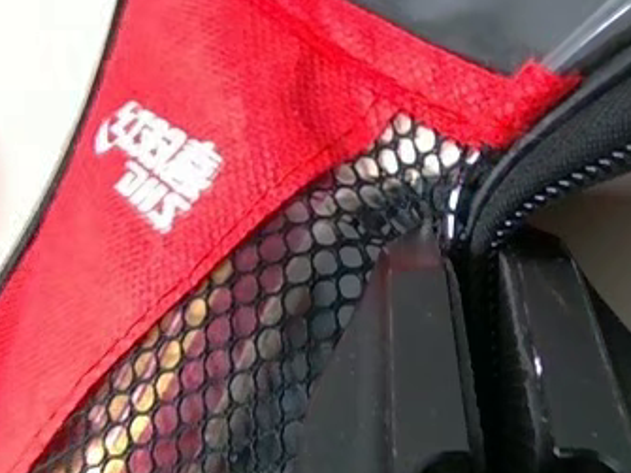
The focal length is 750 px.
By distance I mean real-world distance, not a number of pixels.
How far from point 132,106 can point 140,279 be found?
2.9 cm

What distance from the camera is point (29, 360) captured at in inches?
5.07

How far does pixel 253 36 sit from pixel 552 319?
0.068 metres

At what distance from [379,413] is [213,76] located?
0.067 m

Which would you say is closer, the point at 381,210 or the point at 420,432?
the point at 420,432

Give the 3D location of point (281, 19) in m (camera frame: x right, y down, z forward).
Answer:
(-0.005, -0.034, 0.114)

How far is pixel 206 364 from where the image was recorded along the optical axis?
109mm

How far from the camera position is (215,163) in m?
0.111

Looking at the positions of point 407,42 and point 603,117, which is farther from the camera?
point 407,42

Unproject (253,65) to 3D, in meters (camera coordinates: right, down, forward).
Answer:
(-0.009, -0.026, 0.113)

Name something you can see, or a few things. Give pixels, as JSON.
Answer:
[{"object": "mesh pocket", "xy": [270, 407]}]

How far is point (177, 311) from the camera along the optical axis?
0.111 metres

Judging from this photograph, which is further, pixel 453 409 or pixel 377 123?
pixel 377 123

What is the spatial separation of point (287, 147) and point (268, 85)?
0.011 meters

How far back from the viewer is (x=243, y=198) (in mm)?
108

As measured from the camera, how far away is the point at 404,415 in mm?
64

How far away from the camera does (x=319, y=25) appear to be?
0.110 meters

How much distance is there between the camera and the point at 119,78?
126mm
